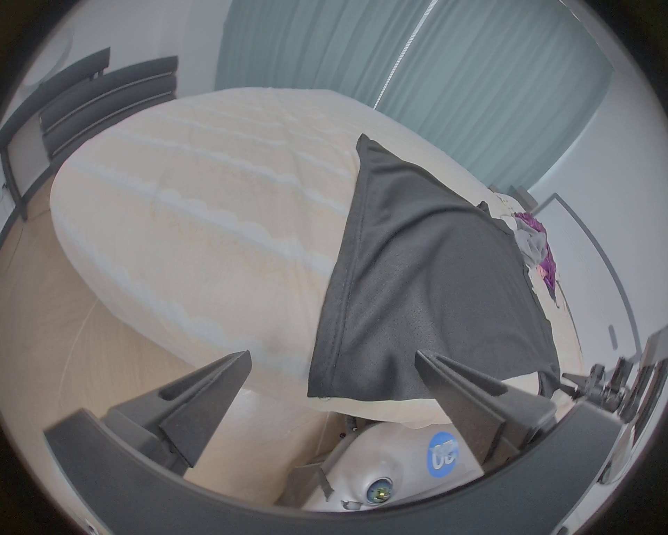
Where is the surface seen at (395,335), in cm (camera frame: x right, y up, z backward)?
(4.5, -5.0, -12.4)

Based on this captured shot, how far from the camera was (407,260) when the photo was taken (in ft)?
0.549

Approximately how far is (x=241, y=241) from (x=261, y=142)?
171 millimetres

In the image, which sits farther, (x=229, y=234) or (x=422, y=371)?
(x=229, y=234)

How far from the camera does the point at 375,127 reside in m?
0.498

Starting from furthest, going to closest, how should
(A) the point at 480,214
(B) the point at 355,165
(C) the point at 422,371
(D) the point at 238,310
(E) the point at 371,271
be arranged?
1. (A) the point at 480,214
2. (B) the point at 355,165
3. (E) the point at 371,271
4. (D) the point at 238,310
5. (C) the point at 422,371

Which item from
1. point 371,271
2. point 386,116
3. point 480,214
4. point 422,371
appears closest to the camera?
point 422,371

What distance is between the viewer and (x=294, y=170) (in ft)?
0.615

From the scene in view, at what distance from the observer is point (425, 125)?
3.659 ft

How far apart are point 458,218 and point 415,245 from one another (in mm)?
183

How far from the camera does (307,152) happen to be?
22.4cm

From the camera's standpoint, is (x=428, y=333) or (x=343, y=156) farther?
(x=343, y=156)

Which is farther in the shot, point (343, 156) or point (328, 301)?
point (343, 156)

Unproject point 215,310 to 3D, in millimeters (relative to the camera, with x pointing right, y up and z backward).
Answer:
(-73, -27, -98)

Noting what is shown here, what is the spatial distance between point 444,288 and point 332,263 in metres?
0.119

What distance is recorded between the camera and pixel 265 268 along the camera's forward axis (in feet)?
0.393

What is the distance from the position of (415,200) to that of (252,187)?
0.221m

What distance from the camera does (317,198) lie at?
0.584 feet

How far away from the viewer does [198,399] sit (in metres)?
0.047

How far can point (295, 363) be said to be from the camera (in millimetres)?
102

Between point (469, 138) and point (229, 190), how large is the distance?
1824 mm

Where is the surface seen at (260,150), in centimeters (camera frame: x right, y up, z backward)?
(-9.0, 14.4, -18.9)

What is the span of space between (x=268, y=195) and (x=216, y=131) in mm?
166
